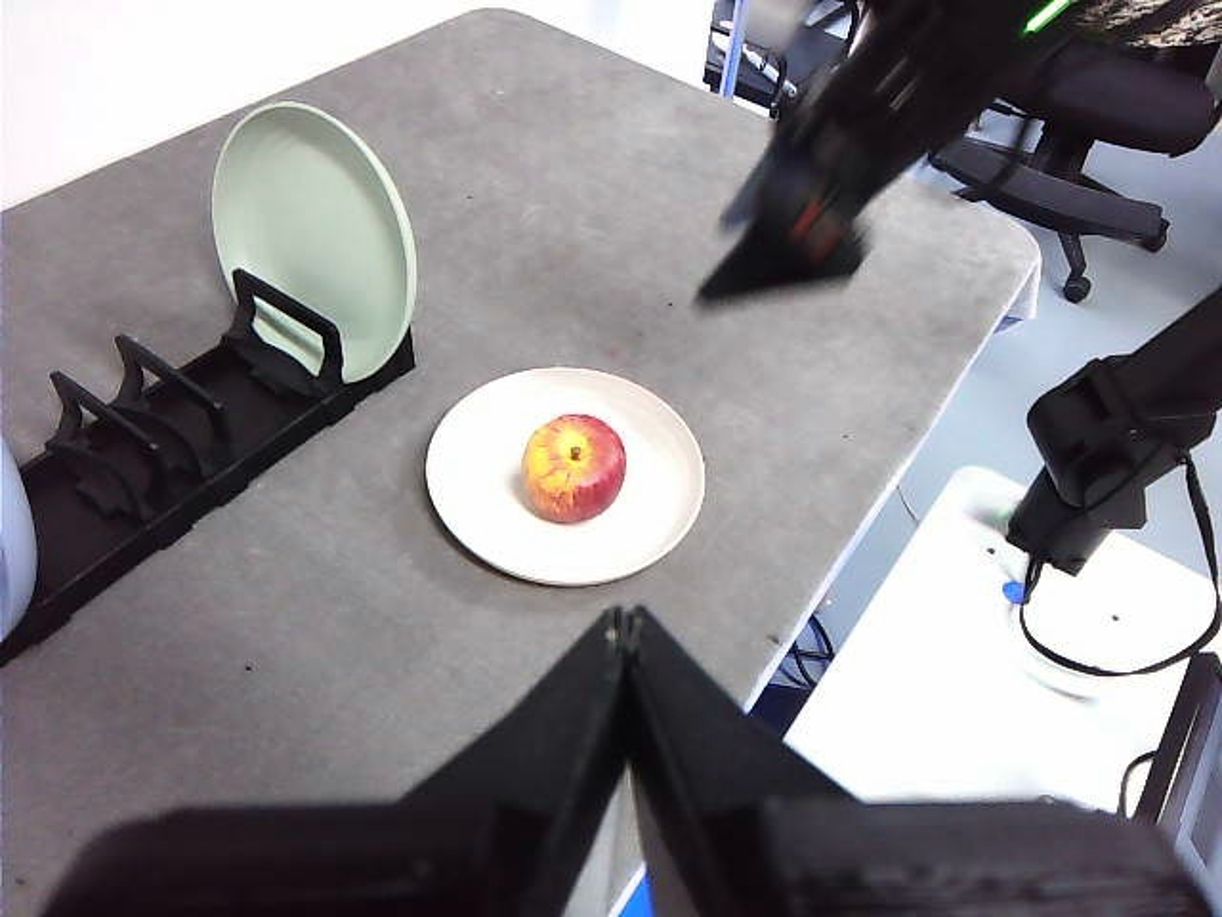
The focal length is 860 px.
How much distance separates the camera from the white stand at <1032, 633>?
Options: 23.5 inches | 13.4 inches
23.5 inches
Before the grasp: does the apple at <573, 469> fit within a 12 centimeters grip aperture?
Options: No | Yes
Yes
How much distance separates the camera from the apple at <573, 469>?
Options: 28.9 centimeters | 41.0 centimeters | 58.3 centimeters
58.3 centimeters
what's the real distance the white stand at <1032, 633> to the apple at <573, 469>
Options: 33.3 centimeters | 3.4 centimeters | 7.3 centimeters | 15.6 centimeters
33.3 centimeters
